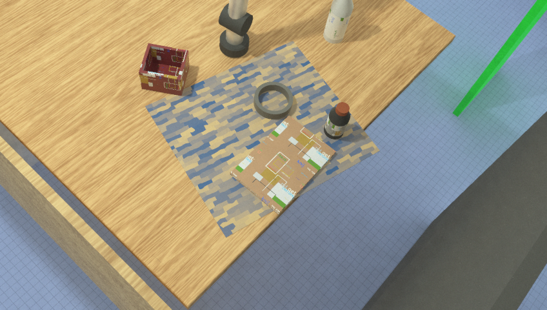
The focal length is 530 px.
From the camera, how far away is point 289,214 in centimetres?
214.2

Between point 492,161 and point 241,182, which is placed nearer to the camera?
point 241,182

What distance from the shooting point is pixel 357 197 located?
2.210 m

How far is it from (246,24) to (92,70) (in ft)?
1.290

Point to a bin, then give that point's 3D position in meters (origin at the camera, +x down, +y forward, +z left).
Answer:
(164, 65), at (-0.223, 1.325, 0.271)

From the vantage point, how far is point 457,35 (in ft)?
8.855

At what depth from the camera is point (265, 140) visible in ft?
4.091

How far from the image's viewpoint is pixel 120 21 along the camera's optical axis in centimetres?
138.0

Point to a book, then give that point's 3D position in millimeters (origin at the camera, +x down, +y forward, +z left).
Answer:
[282, 164], at (22, 1222, -22)

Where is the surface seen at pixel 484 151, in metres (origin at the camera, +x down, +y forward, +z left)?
(-0.016, 2.385, -0.945)

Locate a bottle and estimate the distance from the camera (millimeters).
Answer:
[337,121], 1216 millimeters

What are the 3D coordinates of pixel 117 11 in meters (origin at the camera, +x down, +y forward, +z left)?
(-0.376, 1.395, 0.409)

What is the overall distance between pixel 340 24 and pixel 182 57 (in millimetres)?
411

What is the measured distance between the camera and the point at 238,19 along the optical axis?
1.260 metres

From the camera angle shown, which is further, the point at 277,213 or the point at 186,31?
the point at 186,31

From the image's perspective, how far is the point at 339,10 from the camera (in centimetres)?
131.8

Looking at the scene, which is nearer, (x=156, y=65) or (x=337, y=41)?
(x=156, y=65)

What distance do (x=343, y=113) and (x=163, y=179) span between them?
42.9 cm

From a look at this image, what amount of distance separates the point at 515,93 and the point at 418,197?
0.799 meters

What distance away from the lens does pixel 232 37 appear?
1315 millimetres
